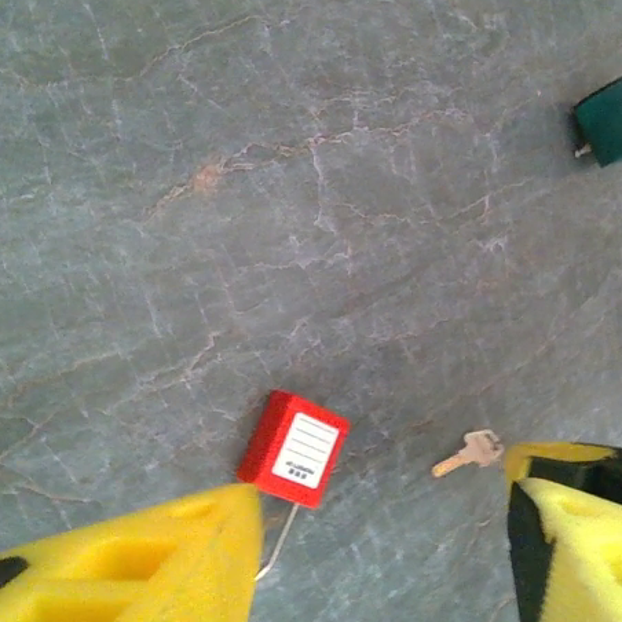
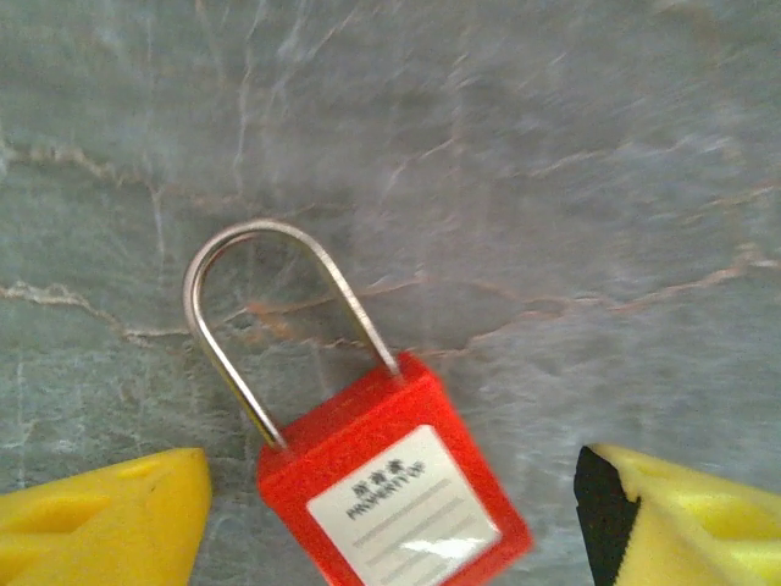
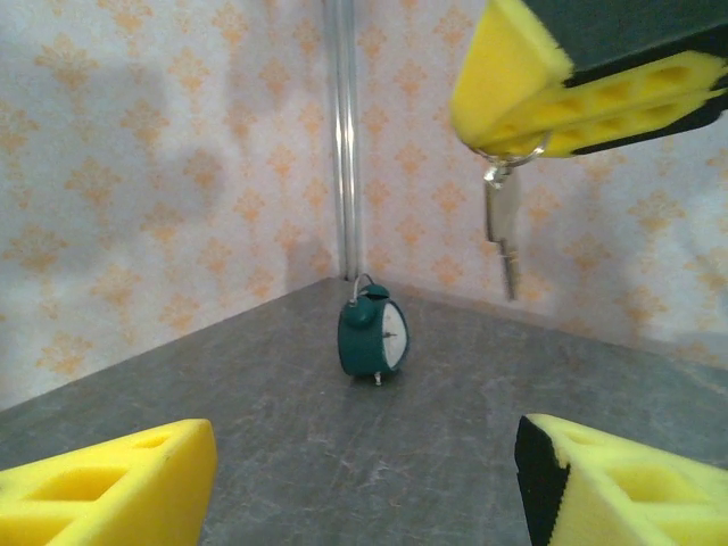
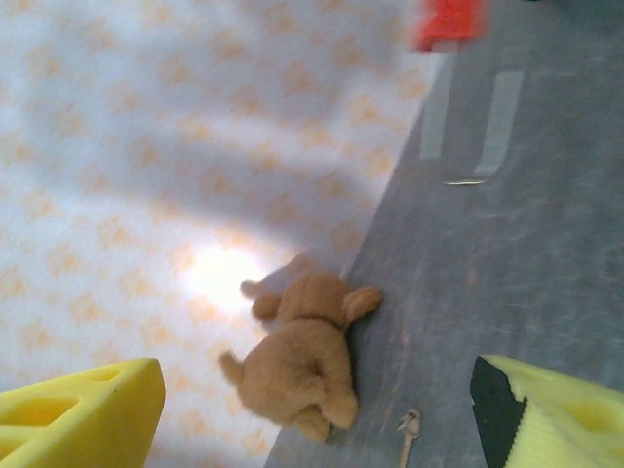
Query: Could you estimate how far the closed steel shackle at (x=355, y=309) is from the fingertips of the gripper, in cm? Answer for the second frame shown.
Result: About 3.4 cm
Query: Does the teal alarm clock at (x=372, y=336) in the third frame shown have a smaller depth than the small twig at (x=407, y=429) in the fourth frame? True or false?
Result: False
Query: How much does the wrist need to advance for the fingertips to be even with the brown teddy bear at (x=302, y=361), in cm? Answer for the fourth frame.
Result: About 28.5 cm
